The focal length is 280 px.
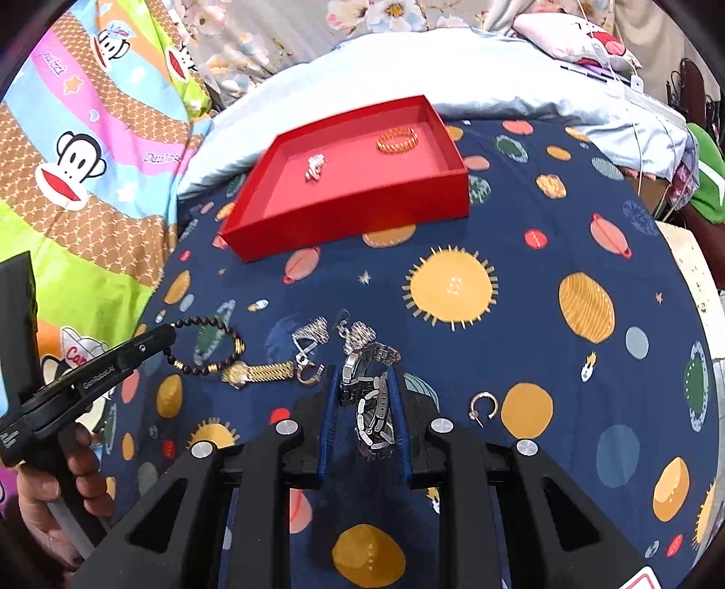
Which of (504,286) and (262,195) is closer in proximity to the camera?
(504,286)

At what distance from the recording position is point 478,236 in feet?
0.71

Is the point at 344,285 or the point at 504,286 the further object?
the point at 344,285

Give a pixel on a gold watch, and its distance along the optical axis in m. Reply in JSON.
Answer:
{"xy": [261, 373], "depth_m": 0.212}

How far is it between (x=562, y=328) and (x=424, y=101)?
351mm

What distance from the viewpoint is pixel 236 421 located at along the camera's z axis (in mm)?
196

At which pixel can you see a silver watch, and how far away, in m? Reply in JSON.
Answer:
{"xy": [372, 399], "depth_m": 0.115}

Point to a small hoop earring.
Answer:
(483, 406)

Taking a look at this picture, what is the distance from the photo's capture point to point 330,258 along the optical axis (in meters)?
0.25

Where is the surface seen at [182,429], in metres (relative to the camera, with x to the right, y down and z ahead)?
(-0.171, 0.117, 0.205)

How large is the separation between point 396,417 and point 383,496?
95mm

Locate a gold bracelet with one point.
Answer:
(398, 139)

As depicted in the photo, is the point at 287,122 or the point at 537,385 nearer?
the point at 537,385

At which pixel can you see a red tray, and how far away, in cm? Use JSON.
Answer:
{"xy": [349, 218], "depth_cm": 23.7}

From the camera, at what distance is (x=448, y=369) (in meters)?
0.17

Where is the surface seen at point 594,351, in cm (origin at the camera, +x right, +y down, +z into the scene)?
(15.6, 3.1, 14.1)

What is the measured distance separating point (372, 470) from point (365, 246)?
181mm

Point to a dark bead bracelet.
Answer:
(206, 345)

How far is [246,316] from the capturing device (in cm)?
24.9

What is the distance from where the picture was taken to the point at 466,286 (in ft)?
0.65

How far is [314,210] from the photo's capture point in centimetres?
22.9

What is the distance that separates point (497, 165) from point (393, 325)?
8.72 inches

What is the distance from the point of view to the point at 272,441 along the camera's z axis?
7.0cm
